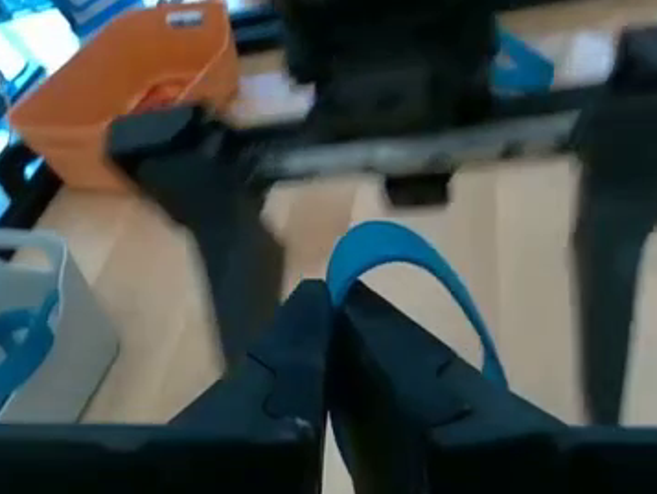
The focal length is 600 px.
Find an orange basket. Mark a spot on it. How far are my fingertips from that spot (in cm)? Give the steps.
Where the fingertips would meet: at (334, 305), depth ≈ 11.0 cm
Orange basket: at (157, 59), depth ≈ 62.1 cm
Forward = object depth - fingertip depth = 62.1 - 11.0 = 51.1 cm
Right of the fingertips ≈ -13.8 cm
Down from the fingertips ≈ -16.6 cm
Distance = sqrt(forward^2 + right^2 + down^2) = sqrt(51.1^2 + (-13.8)^2 + (-16.6)^2) = 55.5 cm
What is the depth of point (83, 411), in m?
0.349
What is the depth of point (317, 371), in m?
0.070
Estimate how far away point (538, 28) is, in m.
0.488
